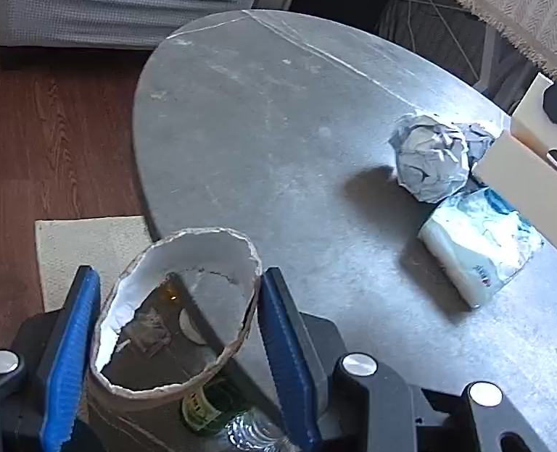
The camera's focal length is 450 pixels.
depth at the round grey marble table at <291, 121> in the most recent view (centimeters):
27
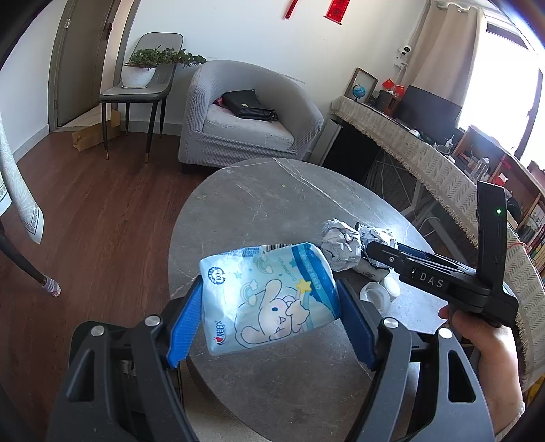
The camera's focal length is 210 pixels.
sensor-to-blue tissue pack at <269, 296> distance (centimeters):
10
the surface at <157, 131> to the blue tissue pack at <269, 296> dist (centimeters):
171
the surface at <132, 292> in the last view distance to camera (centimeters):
57
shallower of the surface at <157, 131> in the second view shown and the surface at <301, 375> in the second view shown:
surface at <301, 375> in the second view shown
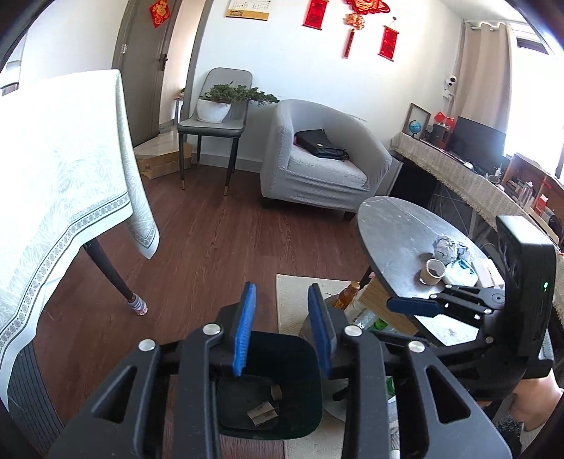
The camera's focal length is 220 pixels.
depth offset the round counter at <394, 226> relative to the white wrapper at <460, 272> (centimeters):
12
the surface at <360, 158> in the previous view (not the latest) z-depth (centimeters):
155
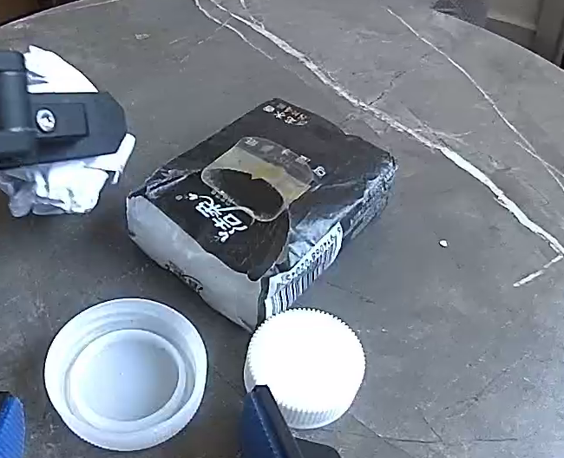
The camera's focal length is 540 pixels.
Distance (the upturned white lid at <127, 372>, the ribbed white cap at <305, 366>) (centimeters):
5
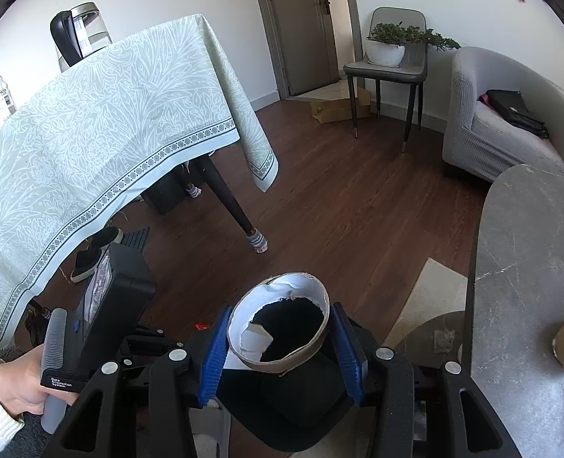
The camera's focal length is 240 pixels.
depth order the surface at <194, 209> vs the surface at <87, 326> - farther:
surface at <194, 209>
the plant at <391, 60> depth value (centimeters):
93
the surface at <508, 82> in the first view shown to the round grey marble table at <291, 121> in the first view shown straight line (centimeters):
122
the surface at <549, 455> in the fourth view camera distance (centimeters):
13
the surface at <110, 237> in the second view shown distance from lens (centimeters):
66
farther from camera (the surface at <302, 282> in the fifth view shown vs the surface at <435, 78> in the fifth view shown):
surface at <435, 78> in the fifth view shown
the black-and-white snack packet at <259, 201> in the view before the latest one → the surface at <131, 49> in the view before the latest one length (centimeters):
16
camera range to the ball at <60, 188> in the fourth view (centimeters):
13
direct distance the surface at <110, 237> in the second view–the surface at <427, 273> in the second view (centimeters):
94
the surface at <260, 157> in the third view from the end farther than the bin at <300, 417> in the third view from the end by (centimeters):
131
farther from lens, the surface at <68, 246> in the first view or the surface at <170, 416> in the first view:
surface at <68, 246> in the first view
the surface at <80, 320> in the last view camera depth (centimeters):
11
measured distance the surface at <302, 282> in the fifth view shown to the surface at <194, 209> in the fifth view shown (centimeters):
104
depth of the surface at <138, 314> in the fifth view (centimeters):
12
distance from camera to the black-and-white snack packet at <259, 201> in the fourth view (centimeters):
15
